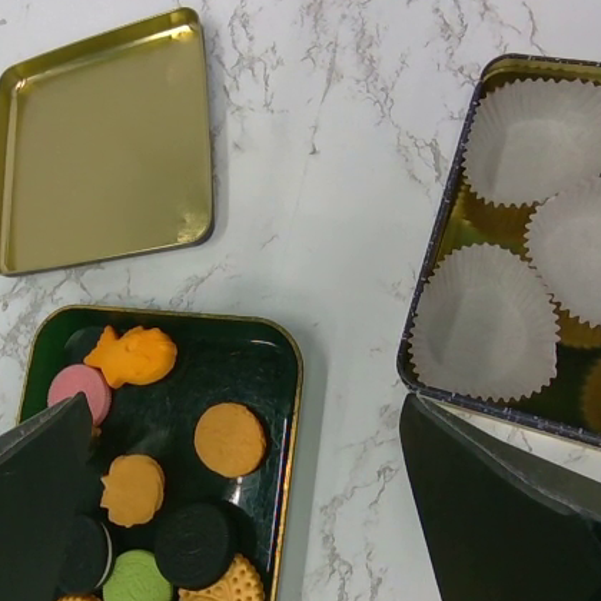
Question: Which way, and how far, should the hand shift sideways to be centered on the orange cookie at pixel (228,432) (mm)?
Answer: left: 10 mm

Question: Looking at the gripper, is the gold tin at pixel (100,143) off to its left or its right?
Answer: left

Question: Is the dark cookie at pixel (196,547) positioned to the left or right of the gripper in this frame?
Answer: left

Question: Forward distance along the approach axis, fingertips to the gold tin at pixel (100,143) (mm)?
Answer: approx. 289 mm

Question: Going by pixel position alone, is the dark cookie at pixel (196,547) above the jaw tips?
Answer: no

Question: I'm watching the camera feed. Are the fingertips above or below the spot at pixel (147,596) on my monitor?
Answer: above

